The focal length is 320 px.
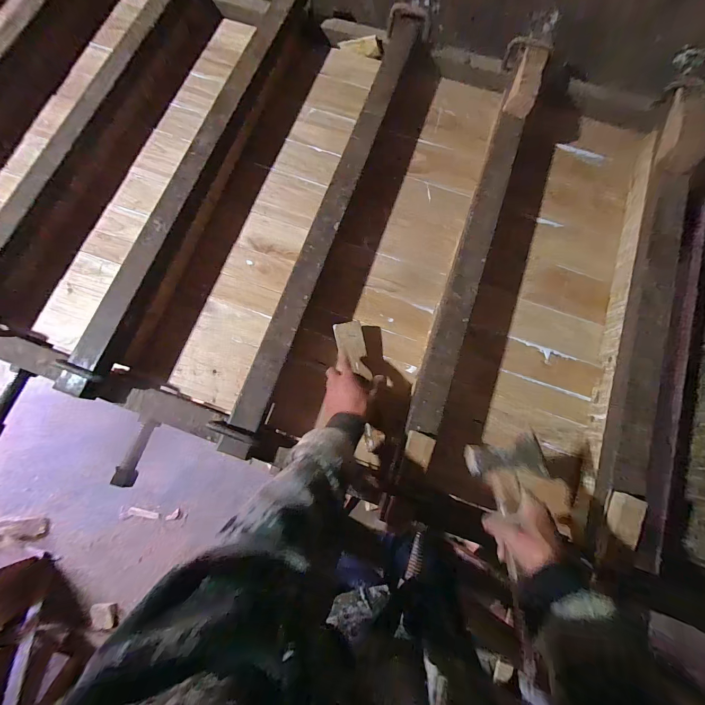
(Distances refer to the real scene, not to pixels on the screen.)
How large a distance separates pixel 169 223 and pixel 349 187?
1.281 ft

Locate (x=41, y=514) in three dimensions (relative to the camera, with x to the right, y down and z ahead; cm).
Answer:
(-138.5, 72.1, 142.4)

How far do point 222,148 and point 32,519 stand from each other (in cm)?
174.5

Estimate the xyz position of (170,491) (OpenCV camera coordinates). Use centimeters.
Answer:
(-77.1, 59.1, 135.7)

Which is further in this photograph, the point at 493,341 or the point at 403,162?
the point at 403,162

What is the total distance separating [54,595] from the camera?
1.29 m

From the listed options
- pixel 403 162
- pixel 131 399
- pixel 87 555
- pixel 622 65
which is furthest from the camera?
pixel 87 555

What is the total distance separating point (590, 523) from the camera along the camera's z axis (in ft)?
1.86

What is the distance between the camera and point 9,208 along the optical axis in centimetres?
71.7

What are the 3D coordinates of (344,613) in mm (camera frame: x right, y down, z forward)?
(-13, 455, 559)

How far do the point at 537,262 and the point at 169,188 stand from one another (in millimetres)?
845

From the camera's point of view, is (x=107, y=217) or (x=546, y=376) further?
(x=107, y=217)

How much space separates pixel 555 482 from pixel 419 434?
1.080ft

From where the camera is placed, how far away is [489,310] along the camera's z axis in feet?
2.36

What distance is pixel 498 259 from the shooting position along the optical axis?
760 millimetres

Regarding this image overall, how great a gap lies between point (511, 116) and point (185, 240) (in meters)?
0.78

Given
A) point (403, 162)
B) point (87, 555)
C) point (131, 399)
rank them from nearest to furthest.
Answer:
1. point (131, 399)
2. point (403, 162)
3. point (87, 555)

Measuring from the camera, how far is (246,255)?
2.437ft

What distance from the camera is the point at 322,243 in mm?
652

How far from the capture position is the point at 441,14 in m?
0.85

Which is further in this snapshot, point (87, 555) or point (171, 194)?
point (87, 555)

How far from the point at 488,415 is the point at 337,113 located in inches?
32.46

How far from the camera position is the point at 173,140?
32.02 inches
